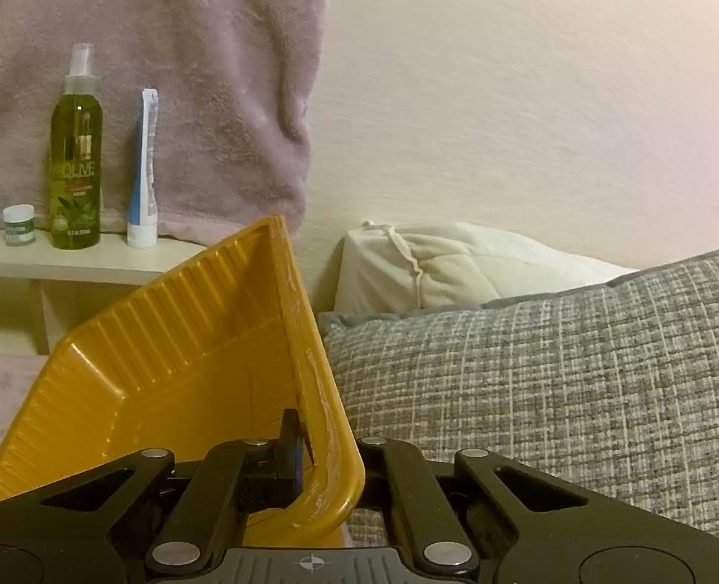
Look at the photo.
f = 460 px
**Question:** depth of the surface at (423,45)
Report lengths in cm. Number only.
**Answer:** 41.3

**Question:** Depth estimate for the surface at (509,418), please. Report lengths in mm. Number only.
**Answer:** 240

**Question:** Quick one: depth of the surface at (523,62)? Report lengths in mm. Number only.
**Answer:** 438

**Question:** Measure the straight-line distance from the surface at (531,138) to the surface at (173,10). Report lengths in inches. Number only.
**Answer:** 15.2

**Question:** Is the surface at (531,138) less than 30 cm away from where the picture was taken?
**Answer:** no

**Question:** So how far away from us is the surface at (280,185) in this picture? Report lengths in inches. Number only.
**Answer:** 15.6

